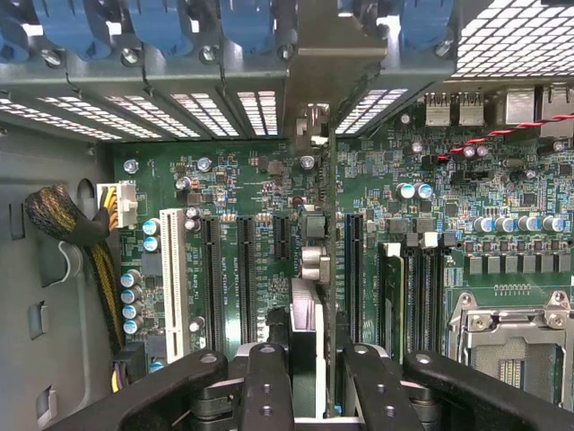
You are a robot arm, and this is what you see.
Q: Is the camera closer to the spot at (x=267, y=26) than to the motherboard located at (x=503, y=224)? Reply YES or NO.
A: YES
Q: Which is farther away in this picture, the spot at (x=201, y=228) or the spot at (x=64, y=17)?
A: the spot at (x=201, y=228)
Q: I'm trying to figure out if the spot at (x=526, y=322) or the spot at (x=77, y=324) is closer to the camera. Which?
A: the spot at (x=77, y=324)
Q: How far do you reckon the spot at (x=526, y=322) is from the motherboard located at (x=503, y=224)? No need to be exact.
A: 6 centimetres
Q: Estimate the camera's range to the spot at (x=538, y=234). No need to be exact.
A: 20 centimetres
Q: Determine whether the spot at (x=197, y=229) is located at a distance greater than 10 centimetres from the camera. Reply YES or NO.
A: YES
Q: How far does the spot at (x=538, y=234) sit from the spot at (x=77, y=324)? No need to be exact.
A: 26 centimetres
